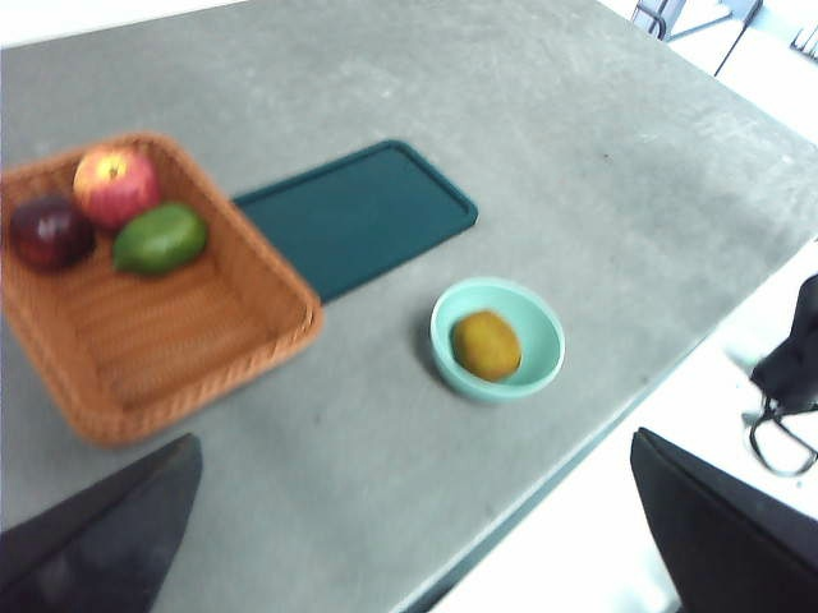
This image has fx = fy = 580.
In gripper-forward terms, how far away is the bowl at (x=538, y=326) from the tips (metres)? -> 0.394 m
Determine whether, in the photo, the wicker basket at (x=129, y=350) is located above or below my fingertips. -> above
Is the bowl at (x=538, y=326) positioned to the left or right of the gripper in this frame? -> right
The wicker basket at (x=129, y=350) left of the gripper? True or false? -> true
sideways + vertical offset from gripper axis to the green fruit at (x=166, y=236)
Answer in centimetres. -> left: 21.7 cm and down: 4.7 cm
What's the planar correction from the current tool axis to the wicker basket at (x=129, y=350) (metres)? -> left: 0.240 m and down: 0.131 m
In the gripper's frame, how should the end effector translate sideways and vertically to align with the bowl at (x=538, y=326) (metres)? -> right: 0.110 m and down: 0.134 m
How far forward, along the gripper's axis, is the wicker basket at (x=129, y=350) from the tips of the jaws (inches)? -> 13.1 in
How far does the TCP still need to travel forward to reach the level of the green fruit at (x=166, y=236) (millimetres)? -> 384 mm
